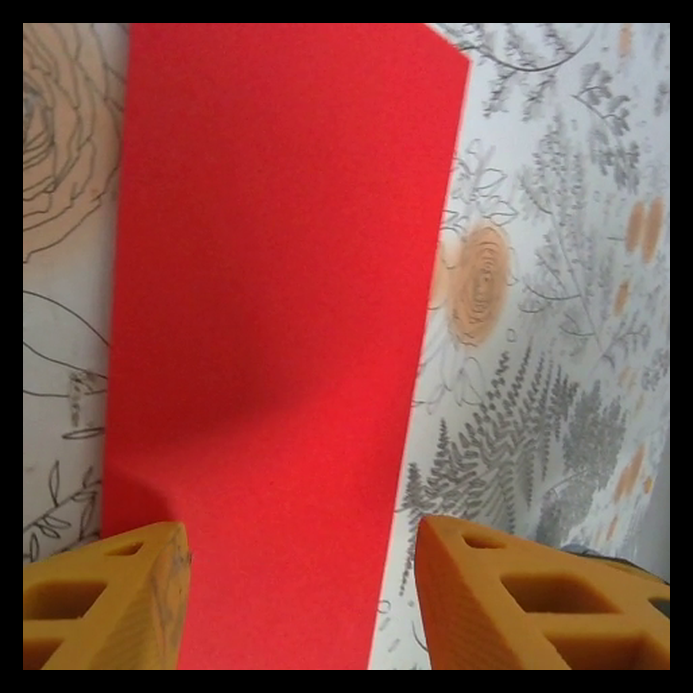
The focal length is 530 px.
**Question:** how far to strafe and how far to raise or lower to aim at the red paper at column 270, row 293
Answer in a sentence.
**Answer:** Adjust 0.6 cm left and 3.6 cm up.

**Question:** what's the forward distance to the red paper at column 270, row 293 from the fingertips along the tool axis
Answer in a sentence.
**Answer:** It's 3.1 cm.

